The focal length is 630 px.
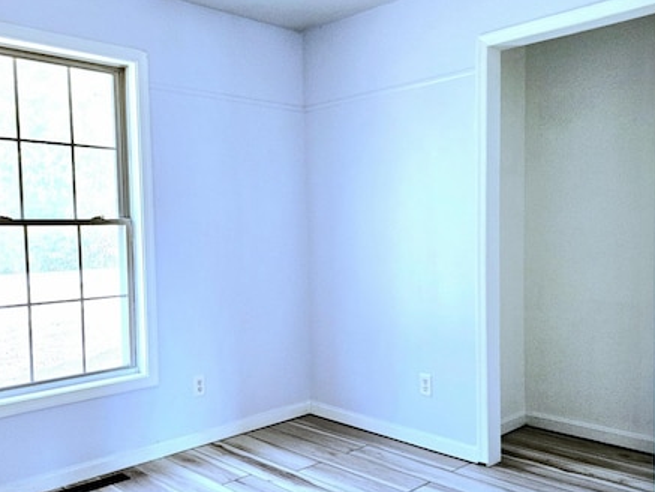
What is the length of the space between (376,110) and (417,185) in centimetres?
56

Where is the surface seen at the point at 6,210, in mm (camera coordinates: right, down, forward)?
(-1559, -171, 3027)

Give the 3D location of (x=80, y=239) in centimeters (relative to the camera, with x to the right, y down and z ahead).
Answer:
(-130, -4, 328)

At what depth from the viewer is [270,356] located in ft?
13.5

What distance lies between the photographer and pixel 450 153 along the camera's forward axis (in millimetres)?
3490

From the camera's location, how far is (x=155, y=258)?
3.50m

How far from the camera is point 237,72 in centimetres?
390

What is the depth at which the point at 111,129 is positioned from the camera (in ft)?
11.2

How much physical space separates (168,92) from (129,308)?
1.24 m

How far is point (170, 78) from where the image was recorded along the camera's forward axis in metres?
3.57

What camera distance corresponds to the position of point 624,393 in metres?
3.68

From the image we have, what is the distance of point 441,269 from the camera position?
3571 mm

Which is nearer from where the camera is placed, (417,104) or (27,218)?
(27,218)

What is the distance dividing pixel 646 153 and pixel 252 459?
2815 mm

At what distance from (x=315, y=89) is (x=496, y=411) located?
7.69 feet

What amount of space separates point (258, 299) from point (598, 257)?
2109mm

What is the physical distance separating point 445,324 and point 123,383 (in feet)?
5.95

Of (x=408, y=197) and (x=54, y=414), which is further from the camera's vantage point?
(x=408, y=197)

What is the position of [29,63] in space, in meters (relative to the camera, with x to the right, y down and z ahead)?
(-1.48, -0.90, 3.10)

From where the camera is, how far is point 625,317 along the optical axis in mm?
3679

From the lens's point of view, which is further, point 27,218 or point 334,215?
point 334,215
